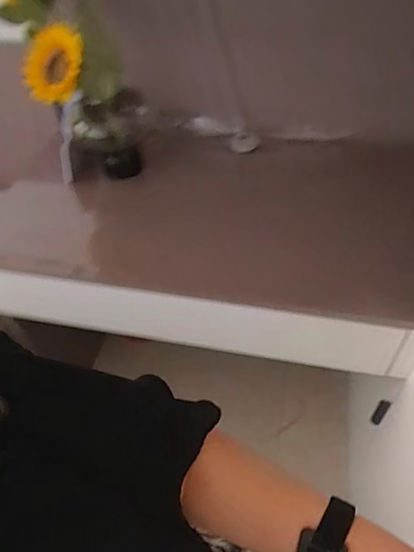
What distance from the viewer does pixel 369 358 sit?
83.8cm

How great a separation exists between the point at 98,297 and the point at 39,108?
85.4 cm

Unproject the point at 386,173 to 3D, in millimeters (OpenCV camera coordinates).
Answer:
(464, -263, 1105)

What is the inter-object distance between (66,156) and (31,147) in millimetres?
551

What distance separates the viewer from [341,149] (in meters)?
1.100

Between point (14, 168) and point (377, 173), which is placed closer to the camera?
point (377, 173)

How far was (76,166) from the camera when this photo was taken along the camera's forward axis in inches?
42.48

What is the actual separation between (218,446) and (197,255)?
969 mm

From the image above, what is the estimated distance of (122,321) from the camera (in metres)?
0.902

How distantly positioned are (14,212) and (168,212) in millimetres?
449

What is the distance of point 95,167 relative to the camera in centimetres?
104.3

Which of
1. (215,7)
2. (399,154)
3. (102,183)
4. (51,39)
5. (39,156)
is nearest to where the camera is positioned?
(51,39)

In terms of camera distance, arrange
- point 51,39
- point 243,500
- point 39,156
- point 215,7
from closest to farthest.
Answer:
point 243,500
point 51,39
point 215,7
point 39,156

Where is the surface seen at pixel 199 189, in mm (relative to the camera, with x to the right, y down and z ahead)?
(-22, -254, 1255)

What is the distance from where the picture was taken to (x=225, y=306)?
2.655 feet

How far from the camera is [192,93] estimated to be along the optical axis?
4.371ft

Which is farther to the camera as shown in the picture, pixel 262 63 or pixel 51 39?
pixel 262 63

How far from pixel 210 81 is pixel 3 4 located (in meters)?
0.594

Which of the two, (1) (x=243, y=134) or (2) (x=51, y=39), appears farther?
(1) (x=243, y=134)

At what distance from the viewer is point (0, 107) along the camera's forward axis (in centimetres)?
143.6

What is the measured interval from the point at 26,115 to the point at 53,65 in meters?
0.686

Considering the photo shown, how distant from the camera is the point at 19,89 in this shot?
134.7 centimetres

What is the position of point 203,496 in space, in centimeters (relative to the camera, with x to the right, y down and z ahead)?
(-0.3, 18.1, 34.9)
